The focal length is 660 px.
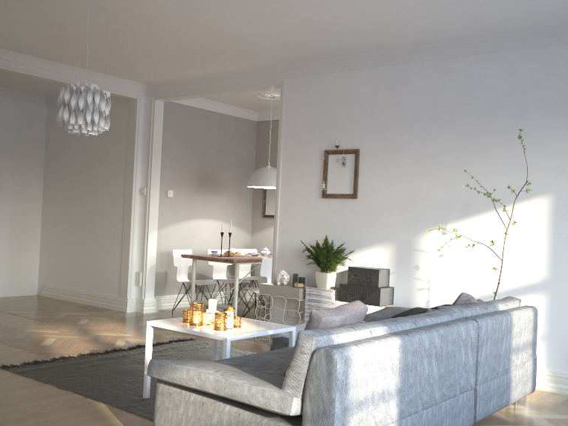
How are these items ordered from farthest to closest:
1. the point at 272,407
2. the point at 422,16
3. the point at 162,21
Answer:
the point at 162,21 > the point at 422,16 > the point at 272,407

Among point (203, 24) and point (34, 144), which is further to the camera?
point (34, 144)

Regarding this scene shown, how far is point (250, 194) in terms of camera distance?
32.0 feet

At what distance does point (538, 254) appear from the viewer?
5.20 m

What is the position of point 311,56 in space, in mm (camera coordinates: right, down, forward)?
(263, -1495, 6341)

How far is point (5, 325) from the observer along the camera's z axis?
6631 mm

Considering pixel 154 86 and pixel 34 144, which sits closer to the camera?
pixel 154 86

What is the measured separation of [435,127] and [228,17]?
79.1 inches

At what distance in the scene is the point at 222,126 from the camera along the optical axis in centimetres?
924

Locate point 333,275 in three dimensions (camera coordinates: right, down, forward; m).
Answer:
(0.45, 0.58, 6.14)

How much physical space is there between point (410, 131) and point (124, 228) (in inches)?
153

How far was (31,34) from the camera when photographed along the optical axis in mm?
5954

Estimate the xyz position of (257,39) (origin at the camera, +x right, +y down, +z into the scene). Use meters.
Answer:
(-0.24, -1.53, 5.80)

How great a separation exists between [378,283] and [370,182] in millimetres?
953

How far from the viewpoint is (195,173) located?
8842 mm

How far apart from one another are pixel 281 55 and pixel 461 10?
2005 millimetres

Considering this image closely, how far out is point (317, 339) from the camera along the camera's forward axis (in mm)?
2726

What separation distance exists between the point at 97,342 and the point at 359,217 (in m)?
2.70

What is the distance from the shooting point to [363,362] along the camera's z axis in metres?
2.79

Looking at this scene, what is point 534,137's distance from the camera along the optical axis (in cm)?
526

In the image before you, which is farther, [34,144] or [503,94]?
[34,144]

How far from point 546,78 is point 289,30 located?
208cm

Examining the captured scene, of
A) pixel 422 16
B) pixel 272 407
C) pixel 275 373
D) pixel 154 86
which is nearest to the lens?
pixel 272 407
